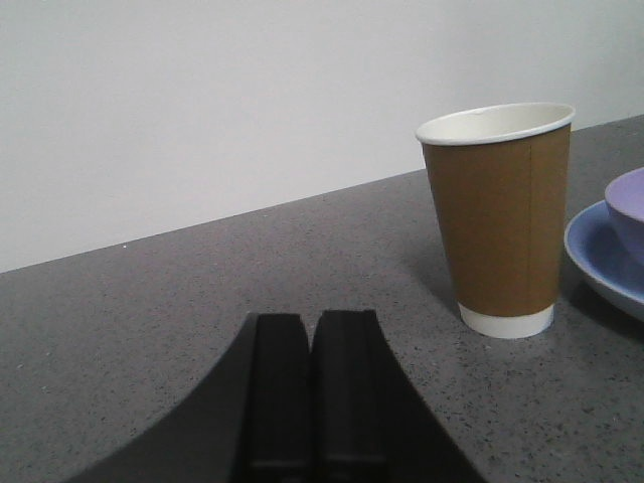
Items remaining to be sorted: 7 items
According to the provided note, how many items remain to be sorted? 7 items
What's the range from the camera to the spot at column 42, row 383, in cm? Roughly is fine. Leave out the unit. 37
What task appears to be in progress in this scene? A gripper appears to be positioned for handling tableware on a table.
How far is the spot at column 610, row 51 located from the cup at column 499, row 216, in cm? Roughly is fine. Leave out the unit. 59
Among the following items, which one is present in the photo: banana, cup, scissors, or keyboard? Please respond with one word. Cup
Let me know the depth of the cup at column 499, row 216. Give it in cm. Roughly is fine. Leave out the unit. 27
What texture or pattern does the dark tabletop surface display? Fine, grainy speckles
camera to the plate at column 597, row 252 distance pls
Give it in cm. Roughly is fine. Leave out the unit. 35
